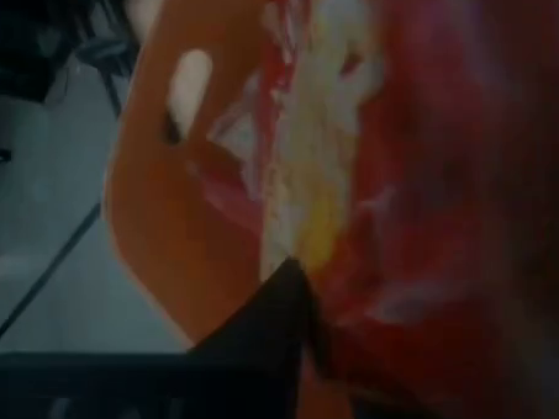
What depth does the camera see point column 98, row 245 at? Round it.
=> That's 211 centimeters.
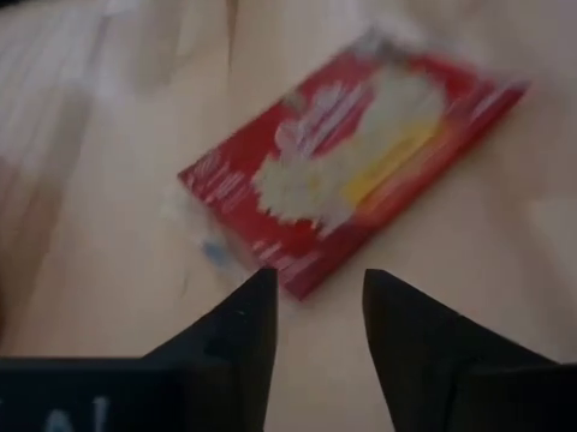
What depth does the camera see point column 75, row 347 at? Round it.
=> That's 18 centimeters.
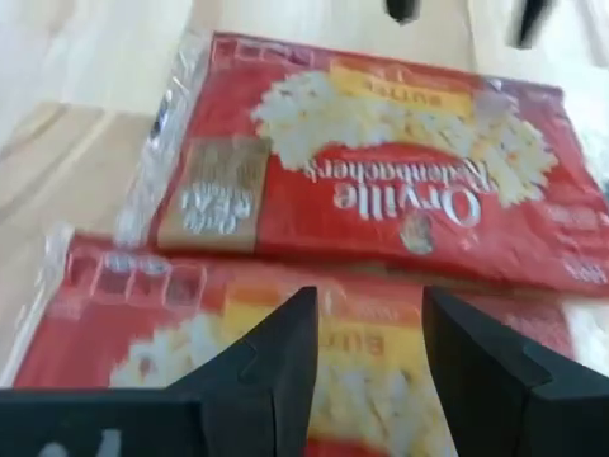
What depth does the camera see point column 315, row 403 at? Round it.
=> That's 11 centimeters.
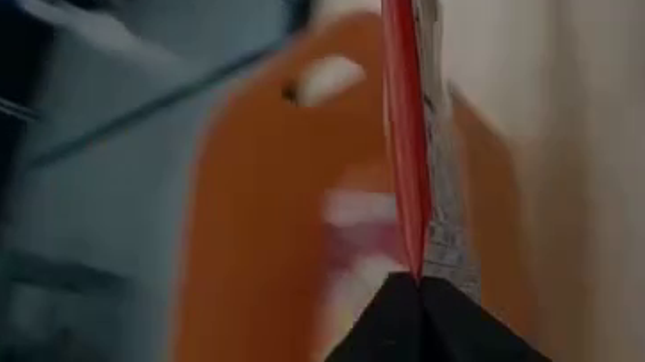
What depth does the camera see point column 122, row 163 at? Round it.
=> That's 298 centimeters.
